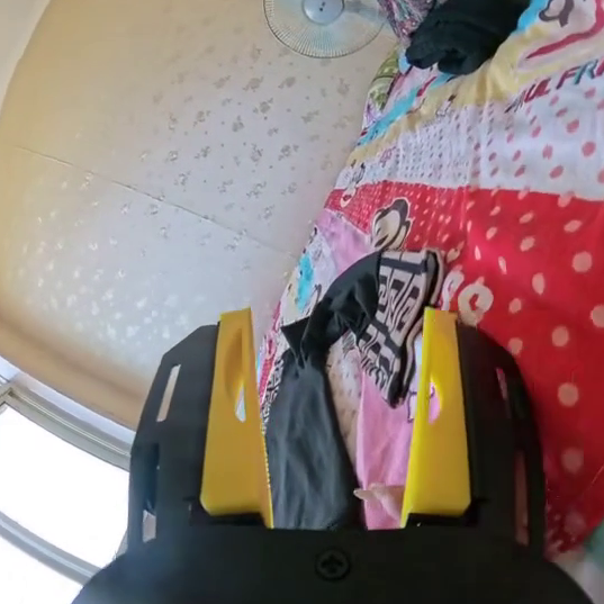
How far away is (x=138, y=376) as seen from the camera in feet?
6.365

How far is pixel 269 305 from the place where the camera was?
175.7cm

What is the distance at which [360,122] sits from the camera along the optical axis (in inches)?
55.71

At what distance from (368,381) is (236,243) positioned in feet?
4.872

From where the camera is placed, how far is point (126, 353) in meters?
1.892

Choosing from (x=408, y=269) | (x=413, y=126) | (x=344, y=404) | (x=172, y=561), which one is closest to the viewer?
(x=172, y=561)

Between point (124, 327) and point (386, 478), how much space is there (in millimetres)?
2042

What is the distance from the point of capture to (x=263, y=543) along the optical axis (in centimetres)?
4.5

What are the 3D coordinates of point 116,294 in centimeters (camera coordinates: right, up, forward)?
(-114.3, 6.0, 176.9)

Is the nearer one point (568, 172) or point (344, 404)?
point (568, 172)

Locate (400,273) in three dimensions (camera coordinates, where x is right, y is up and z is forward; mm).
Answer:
(85, 25, 264)

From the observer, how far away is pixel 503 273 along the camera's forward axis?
5.24 inches

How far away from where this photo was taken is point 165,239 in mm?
1660

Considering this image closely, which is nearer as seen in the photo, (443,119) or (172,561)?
(172,561)

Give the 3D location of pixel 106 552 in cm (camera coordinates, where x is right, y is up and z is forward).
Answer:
(-103.8, -124.0, 111.7)

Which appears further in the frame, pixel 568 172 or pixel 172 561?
pixel 568 172

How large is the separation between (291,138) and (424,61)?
3.720ft

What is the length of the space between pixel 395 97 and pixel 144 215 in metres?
1.388

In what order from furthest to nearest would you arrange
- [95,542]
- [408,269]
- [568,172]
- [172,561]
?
[95,542], [408,269], [568,172], [172,561]

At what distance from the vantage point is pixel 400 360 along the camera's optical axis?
20.9 centimetres

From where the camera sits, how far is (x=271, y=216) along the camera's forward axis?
1.603 metres

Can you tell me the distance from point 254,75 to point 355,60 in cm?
51.2

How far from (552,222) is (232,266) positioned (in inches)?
65.72
